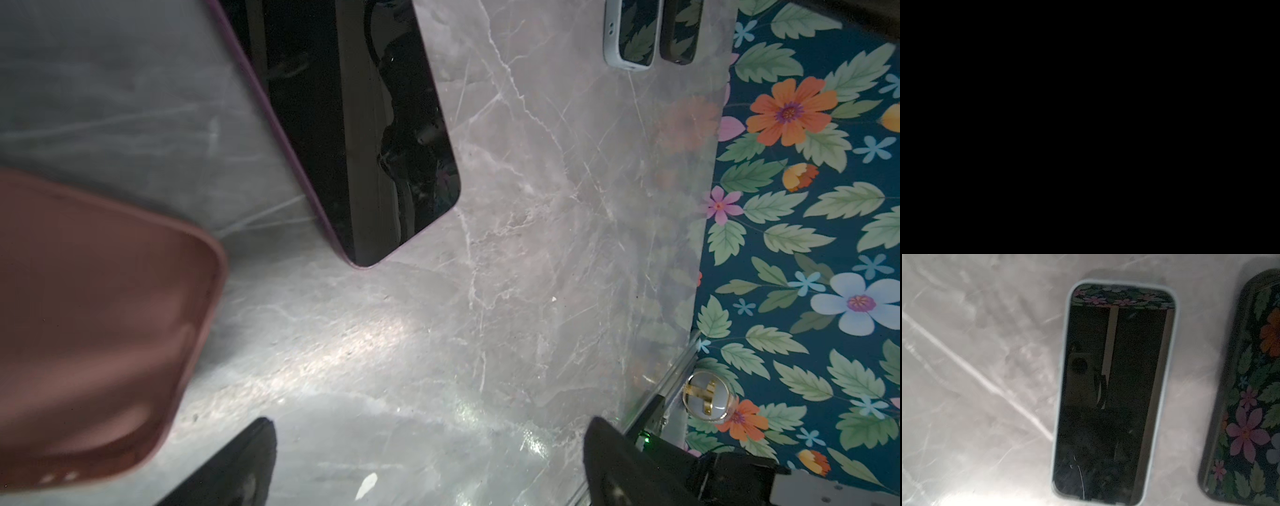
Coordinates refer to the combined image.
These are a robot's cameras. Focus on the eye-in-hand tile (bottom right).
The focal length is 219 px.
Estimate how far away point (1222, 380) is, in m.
0.154
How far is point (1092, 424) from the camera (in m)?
0.162
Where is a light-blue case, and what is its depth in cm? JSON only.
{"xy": [1112, 395], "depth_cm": 15.7}
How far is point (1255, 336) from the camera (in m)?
0.141
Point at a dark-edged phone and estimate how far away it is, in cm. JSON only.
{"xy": [1279, 391], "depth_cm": 14.5}
